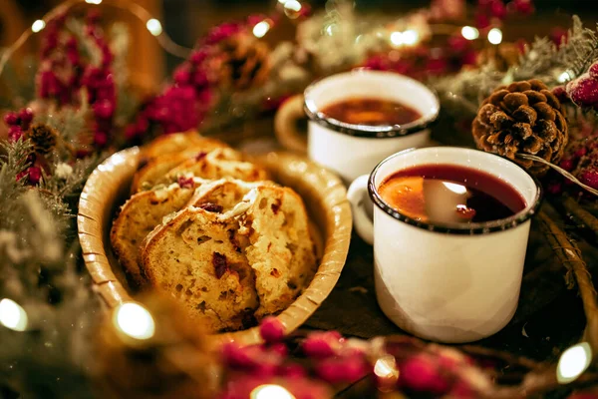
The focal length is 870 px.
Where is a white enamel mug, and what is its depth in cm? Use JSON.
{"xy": [446, 254], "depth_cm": 41.3}
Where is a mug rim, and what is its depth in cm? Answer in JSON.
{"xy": [459, 227], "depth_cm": 40.4}
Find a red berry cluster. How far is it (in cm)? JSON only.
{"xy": [189, 86], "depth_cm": 58.0}
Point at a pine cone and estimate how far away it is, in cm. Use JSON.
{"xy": [522, 125], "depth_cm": 45.0}
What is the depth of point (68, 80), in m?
0.57
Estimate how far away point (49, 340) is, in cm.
37.6
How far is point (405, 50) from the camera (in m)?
0.64
